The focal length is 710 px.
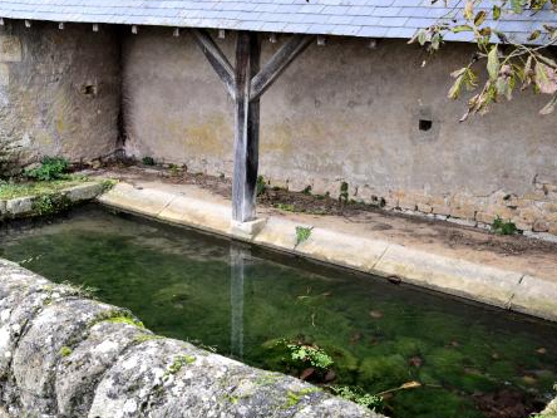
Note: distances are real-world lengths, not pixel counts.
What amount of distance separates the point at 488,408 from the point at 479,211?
3768 mm

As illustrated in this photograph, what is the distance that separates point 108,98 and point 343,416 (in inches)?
381

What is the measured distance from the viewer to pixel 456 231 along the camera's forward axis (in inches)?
315

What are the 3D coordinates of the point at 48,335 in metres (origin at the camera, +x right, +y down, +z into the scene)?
(-0.76, 0.42, 2.34)

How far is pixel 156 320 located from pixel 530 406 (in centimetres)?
296

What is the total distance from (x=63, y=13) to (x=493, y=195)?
5568mm

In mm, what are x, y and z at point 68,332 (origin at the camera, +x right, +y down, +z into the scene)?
(-696, 407, 2336)

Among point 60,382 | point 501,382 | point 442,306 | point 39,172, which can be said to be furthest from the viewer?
point 39,172

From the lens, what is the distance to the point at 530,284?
6.41m

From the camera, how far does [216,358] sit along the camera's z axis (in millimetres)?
2231

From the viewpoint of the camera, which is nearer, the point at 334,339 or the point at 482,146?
the point at 334,339

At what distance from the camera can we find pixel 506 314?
6308mm

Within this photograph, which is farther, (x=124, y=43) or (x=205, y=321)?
(x=124, y=43)

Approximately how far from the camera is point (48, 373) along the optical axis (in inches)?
89.4

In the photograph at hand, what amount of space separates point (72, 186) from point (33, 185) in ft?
1.73

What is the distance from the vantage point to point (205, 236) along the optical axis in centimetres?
817

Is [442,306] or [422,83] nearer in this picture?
[442,306]

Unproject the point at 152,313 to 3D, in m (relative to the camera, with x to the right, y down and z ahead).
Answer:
(-1.09, 0.90, 6.09)

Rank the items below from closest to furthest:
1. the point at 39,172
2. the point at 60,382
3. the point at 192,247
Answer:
the point at 60,382, the point at 192,247, the point at 39,172

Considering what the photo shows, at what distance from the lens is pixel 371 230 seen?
7.93m

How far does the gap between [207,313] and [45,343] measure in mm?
3880

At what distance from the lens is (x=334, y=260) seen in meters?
7.37

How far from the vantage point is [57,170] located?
9.89 meters
